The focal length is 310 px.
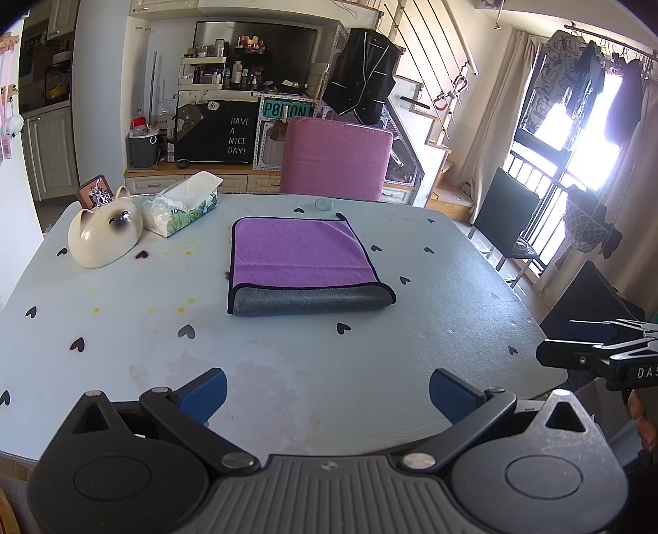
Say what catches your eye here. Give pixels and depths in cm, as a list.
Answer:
- towel [300,263]: 61.5 cm

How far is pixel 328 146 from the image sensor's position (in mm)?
1893

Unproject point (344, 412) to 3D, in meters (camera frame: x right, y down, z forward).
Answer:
(0.022, 0.157, 0.407)

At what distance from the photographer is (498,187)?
167.2 centimetres

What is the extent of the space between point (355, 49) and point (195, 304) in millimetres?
2034

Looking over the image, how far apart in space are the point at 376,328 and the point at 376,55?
204.4 cm

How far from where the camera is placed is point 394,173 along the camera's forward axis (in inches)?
96.17

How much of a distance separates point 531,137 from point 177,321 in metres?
3.212

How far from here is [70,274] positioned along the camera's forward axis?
45.3cm

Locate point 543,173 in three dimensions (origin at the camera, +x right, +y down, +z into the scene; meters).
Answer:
(2.018, -1.181, 2.170)

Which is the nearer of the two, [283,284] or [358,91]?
[283,284]

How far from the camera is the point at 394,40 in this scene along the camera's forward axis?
155.8 centimetres

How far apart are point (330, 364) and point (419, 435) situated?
173 millimetres

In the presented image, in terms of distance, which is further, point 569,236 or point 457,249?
point 569,236

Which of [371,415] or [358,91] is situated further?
[358,91]

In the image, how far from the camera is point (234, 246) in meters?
0.612

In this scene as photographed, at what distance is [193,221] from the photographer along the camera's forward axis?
0.655 metres

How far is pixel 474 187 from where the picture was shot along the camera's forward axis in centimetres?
281.6
